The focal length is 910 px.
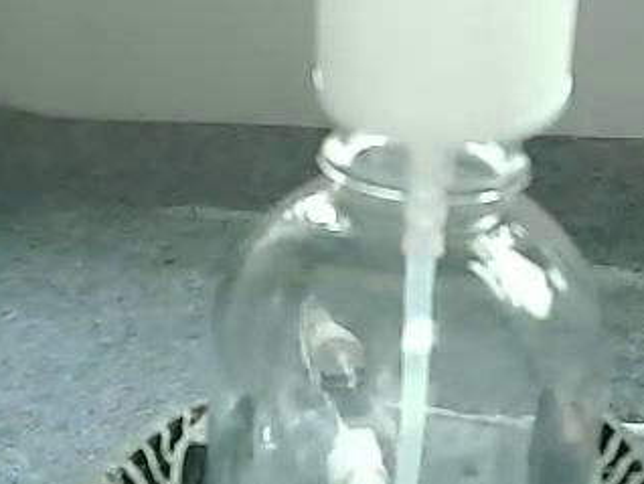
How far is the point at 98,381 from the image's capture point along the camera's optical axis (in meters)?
0.411

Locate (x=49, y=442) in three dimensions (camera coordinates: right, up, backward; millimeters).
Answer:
(-113, -83, -384)

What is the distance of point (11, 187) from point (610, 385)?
43.7 cm

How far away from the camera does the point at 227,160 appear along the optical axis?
22.72 inches

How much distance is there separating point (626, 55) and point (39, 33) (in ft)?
1.394

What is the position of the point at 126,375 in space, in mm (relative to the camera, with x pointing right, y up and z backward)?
(-87, -60, -410)

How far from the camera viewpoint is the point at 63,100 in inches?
27.75

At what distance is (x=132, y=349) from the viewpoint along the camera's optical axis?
1.399 feet

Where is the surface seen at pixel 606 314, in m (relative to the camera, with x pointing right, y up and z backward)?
(0.115, -0.030, -0.366)

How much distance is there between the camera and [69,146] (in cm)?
65.9

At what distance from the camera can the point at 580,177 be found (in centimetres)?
46.0

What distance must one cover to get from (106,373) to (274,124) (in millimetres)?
244

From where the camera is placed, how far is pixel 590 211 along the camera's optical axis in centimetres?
43.2

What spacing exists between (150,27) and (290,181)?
168mm

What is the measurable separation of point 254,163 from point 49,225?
0.129 metres

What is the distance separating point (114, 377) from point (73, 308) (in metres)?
0.073

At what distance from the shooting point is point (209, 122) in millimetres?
636

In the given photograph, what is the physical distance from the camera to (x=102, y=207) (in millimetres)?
561
